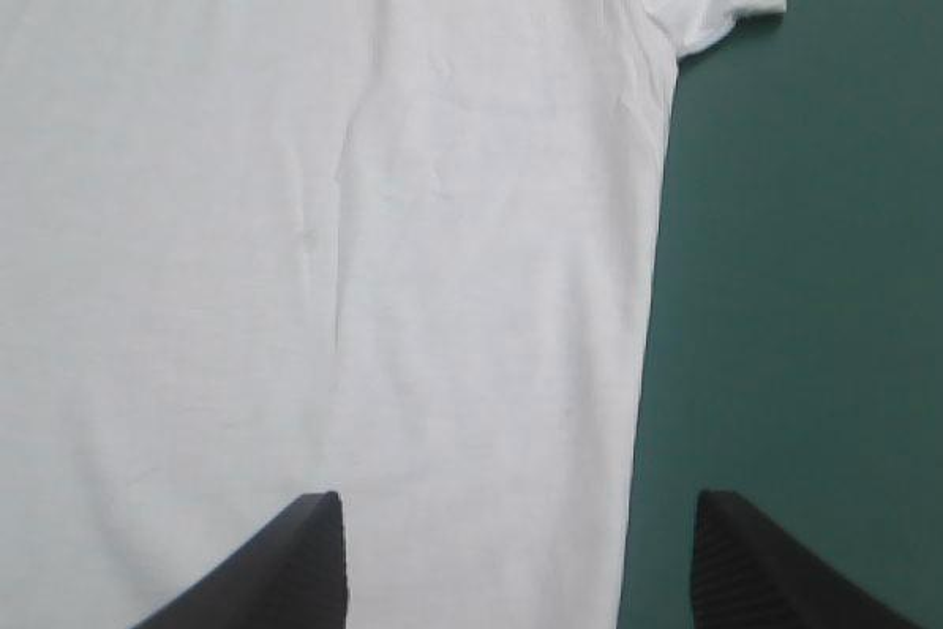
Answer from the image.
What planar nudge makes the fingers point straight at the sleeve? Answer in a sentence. To center the sleeve on the tool axis, the gripper moves 9.4 centimetres to the right and 8.3 centimetres up.
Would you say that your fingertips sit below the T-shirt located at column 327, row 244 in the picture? Yes.
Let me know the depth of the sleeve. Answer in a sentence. The sleeve has a depth from the camera of 39.1 centimetres.
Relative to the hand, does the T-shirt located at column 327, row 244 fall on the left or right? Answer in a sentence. Relative to the gripper, the T-shirt is on the left.
